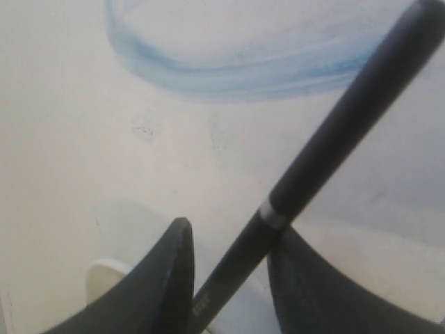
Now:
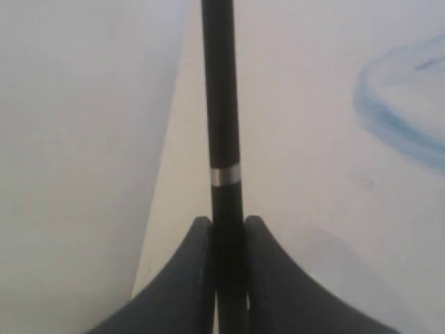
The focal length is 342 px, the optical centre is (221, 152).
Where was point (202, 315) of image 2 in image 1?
on the gripper
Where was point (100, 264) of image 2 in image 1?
out of view
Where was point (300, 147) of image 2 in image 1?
[87, 113]
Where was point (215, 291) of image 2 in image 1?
on the gripper
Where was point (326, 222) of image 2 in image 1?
[134, 189]
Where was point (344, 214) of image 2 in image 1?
[145, 175]
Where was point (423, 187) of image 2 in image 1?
[193, 120]
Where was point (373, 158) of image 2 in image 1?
[147, 103]
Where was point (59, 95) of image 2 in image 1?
out of view
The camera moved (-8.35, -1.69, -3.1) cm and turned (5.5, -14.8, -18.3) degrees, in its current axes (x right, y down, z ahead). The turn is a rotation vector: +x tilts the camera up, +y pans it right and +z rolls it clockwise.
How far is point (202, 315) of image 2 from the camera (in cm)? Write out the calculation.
Match in image 1: it moves with the camera, so can't triangulate
Depth ~ 8.1 cm
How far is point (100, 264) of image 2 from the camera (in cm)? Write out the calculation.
Match in image 1: out of view, so can't triangulate
Depth ~ 57.5 cm
